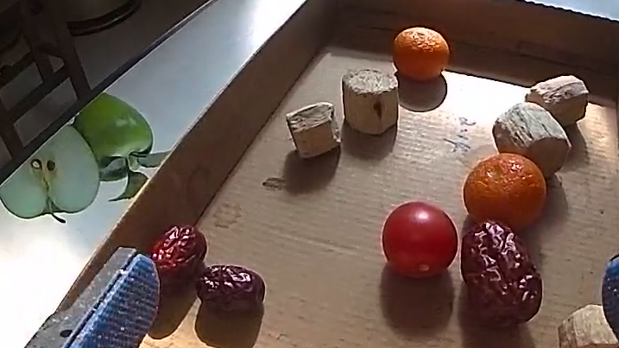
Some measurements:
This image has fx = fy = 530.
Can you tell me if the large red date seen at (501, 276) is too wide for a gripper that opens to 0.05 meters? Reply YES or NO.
NO

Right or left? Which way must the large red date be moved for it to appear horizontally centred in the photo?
Left

